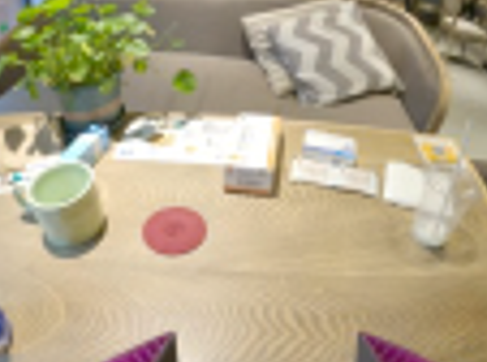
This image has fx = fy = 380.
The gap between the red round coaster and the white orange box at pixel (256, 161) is 6.2cm.
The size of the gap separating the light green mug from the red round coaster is 5.8cm.
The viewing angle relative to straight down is 51°.
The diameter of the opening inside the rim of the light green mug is 9.3cm.
